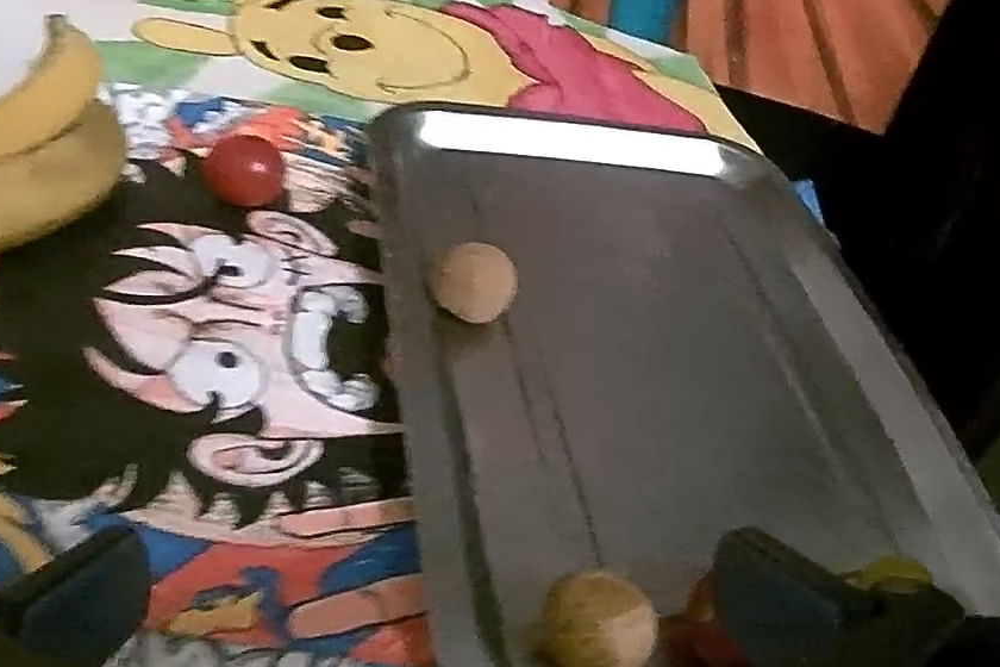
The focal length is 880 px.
Q: Which of the red fruit seen at (241, 169) or the tan round fruit seen at (598, 621) would come nearer the other if slid leftward in the camera's view?
A: The tan round fruit
Q: Suppose the red fruit seen at (241, 169) gets carried past the tan round fruit seen at (598, 621) to its far side. Would it go right or left across the image?
A: Right
Q: For the red fruit seen at (241, 169) and the tan round fruit seen at (598, 621) to be equally far from the camera by moving only the tan round fruit seen at (598, 621), should the tan round fruit seen at (598, 621) go toward the camera or away from the camera?
A: Away from the camera
Q: Using screen coordinates where y increases downward, is the dy needed to move a cursor from the tan round fruit seen at (598, 621) to the red fruit seen at (241, 169) positive or negative?
A: Negative
Q: A crop window starts centred on the image; to bring it closer to the metal tray seen at (683, 374), should it slide right or left?
A: Right
Q: For the red fruit seen at (241, 169) and the tan round fruit seen at (598, 621) to be equally far from the camera by moving only the tan round fruit seen at (598, 621), should the tan round fruit seen at (598, 621) go away from the camera or toward the camera?
A: Away from the camera
